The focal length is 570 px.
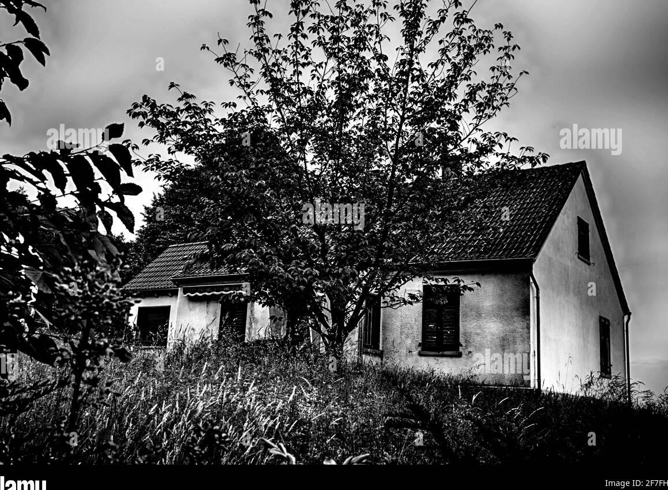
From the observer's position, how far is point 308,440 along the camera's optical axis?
567 cm

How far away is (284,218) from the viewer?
1093 centimetres

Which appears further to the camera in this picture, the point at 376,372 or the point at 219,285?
the point at 219,285

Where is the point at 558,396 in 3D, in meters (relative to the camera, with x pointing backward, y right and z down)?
(-12.20, 4.80, 3.25)

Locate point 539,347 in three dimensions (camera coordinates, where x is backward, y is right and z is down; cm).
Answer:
(-1503, 543, 270)

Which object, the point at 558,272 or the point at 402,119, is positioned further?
the point at 558,272

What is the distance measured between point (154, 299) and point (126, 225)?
70.5ft

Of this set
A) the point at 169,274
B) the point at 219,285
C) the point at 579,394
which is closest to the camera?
the point at 579,394

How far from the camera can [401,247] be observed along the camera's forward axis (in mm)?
11221

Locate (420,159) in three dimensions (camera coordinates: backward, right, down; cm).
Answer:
(-1116, 170, -167)

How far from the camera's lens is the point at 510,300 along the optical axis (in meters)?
15.3

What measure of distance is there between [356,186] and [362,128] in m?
1.22

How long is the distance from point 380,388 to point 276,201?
12.5ft

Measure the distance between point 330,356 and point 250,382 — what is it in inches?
119

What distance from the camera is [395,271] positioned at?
11614mm

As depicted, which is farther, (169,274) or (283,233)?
(169,274)

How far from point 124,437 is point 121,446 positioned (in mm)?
282

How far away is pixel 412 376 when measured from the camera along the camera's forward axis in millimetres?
11353

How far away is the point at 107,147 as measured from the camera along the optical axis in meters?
2.18

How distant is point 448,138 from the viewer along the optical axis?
11.0 metres

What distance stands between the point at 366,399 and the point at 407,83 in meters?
6.46

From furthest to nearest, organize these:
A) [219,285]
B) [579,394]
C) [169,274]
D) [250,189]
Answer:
[169,274], [219,285], [579,394], [250,189]

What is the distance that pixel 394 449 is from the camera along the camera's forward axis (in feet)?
19.7
